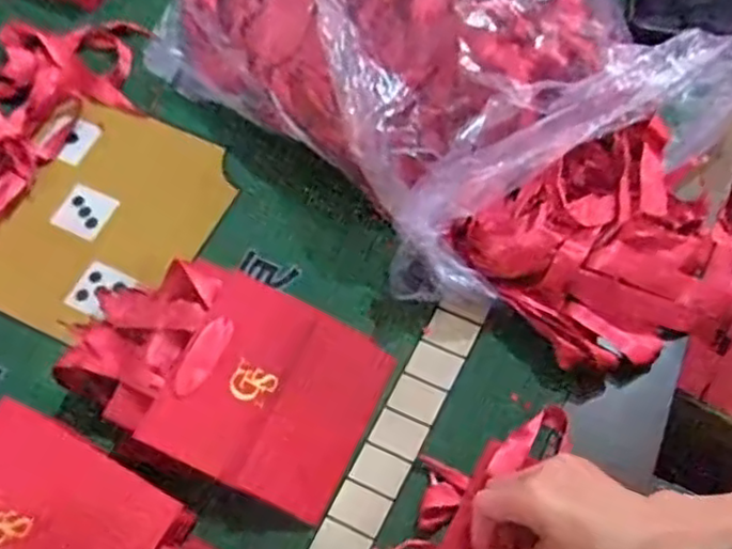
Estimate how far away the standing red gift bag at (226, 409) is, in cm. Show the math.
Edges: (73, 333), (348, 468)
Physical size ≈ 22.3 cm
Apparent size = √((348 − 73)² + (468 − 333)²) = 306 px
Focal length ≈ 720 px
Distance from the camera = focal length × physical size ÷ apparent size = 720 × 22.3 ÷ 306 = 52.5 cm
